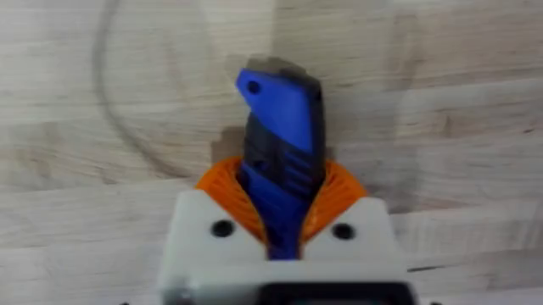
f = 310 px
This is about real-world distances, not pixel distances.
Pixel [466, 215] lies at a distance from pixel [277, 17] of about 19.5 cm.
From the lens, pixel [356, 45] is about 17.6 cm away.
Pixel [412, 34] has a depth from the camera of 17.4 cm.
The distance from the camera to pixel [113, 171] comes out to 20.1 cm.
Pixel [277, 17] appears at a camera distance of 16.8 cm.
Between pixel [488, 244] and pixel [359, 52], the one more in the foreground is pixel [359, 52].
